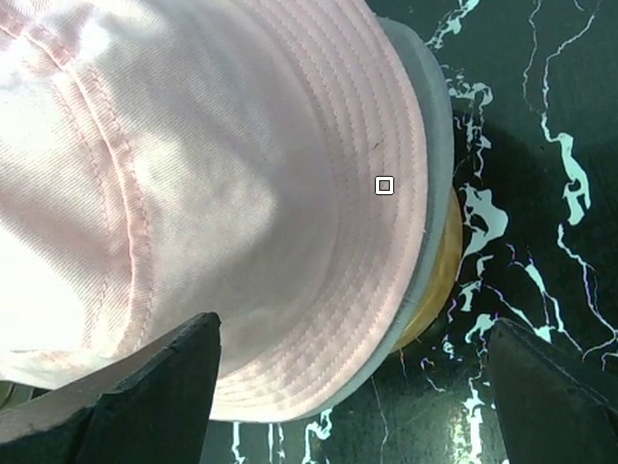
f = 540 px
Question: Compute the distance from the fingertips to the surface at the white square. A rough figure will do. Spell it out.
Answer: four inches

